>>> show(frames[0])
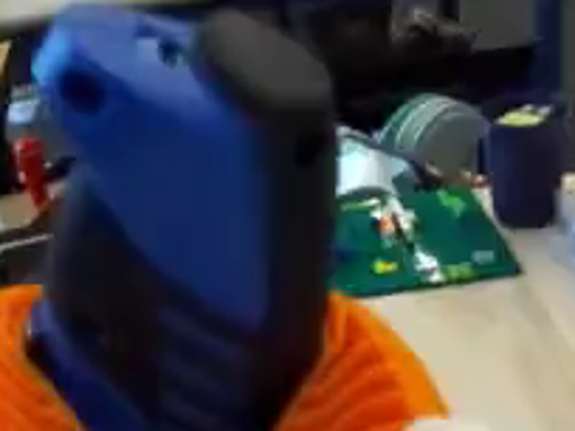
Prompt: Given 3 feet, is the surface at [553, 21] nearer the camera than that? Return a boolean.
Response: false

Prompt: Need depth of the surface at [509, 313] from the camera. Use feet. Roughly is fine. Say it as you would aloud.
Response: three feet

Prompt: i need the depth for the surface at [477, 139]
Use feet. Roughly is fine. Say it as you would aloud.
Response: four feet

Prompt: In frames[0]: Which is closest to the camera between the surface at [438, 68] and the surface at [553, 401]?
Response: the surface at [553, 401]

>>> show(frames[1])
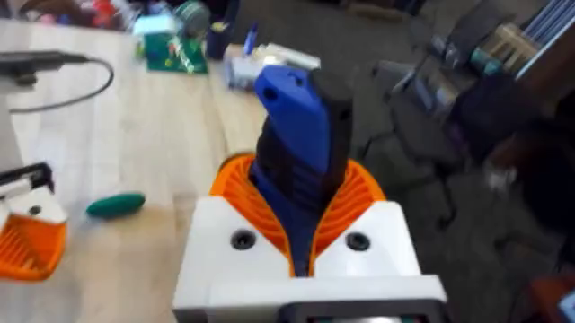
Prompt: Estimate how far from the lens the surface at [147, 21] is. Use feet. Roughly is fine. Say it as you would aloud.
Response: four feet

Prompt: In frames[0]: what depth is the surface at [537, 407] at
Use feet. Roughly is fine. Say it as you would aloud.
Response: two feet

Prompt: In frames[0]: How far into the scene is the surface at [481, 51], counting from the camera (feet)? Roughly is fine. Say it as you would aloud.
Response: eight feet

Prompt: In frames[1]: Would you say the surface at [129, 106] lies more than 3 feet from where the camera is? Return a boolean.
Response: false

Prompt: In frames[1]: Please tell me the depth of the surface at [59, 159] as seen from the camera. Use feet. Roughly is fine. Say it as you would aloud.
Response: two feet

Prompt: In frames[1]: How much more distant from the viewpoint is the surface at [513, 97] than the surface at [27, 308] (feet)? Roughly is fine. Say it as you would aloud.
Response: four feet

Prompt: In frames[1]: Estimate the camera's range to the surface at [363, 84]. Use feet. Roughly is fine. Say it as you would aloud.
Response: nine feet

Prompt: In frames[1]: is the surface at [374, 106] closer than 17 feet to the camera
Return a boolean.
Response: true

